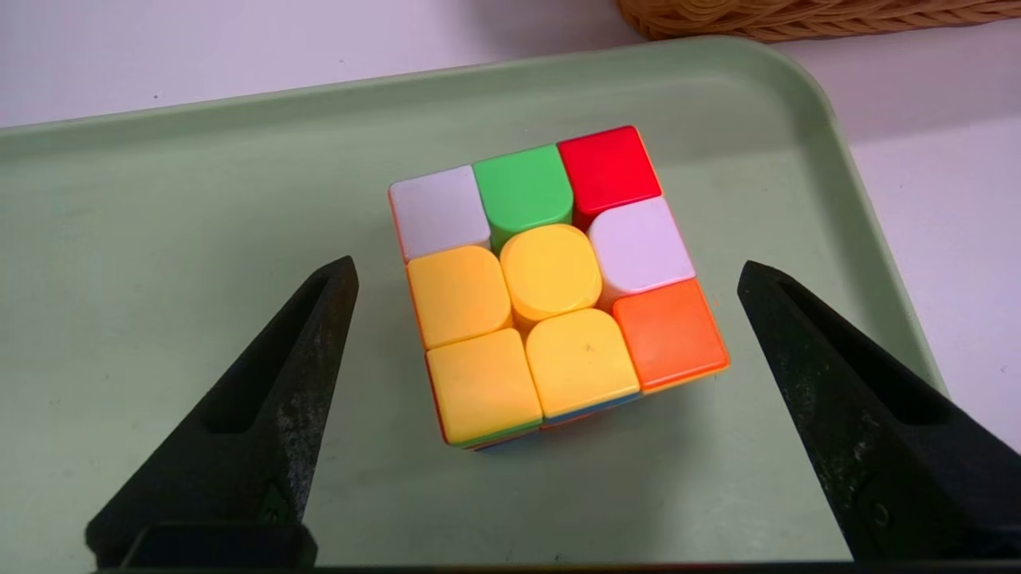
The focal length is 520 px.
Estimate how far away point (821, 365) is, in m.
0.091
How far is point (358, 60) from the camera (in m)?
0.190
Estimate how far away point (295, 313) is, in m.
0.098
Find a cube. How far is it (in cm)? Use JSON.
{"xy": [550, 288], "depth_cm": 10.1}
